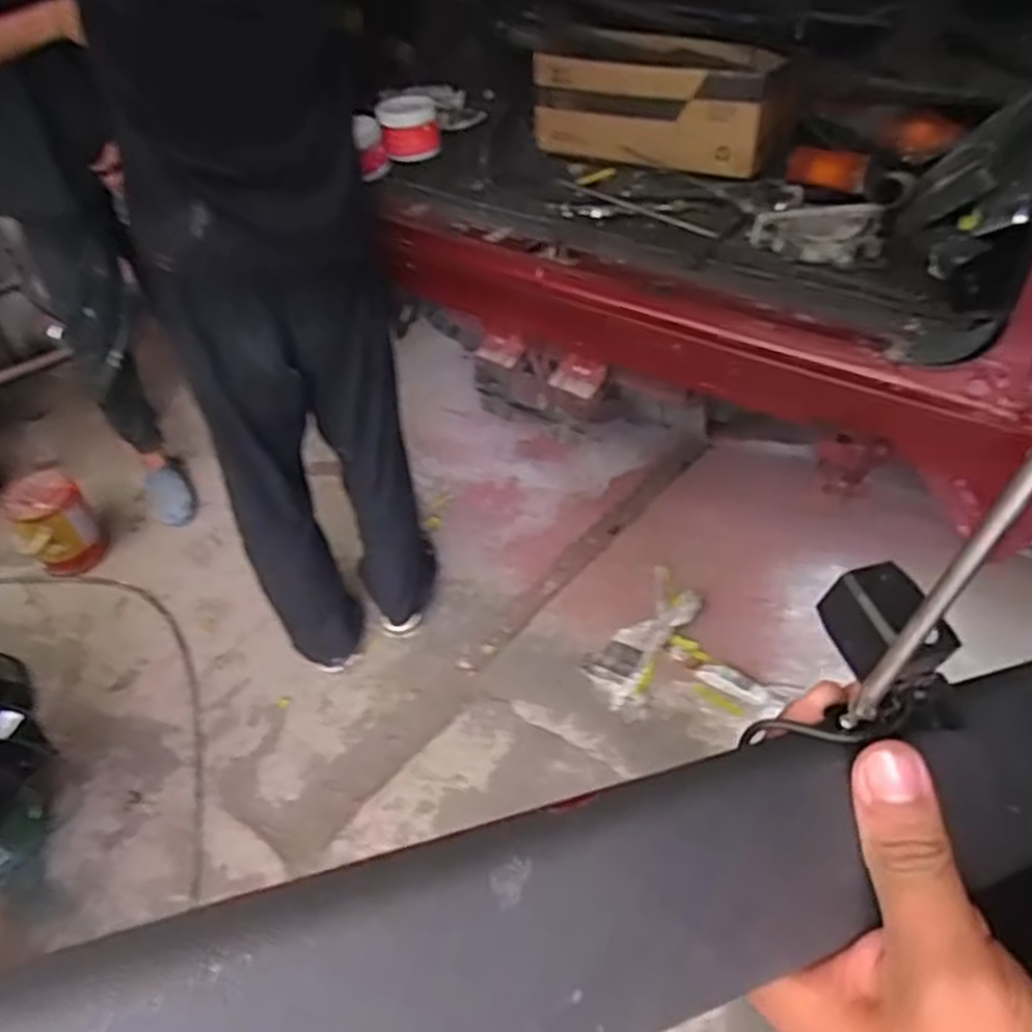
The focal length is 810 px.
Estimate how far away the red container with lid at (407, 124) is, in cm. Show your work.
Edges: (407, 94), (407, 163)
True size ~ 11.3 cm
Size in the image = 163 - 94 = 69 px
Depth = focal length * true size / size in the image = 810 * 11.3 / 69 = 132.7 cm
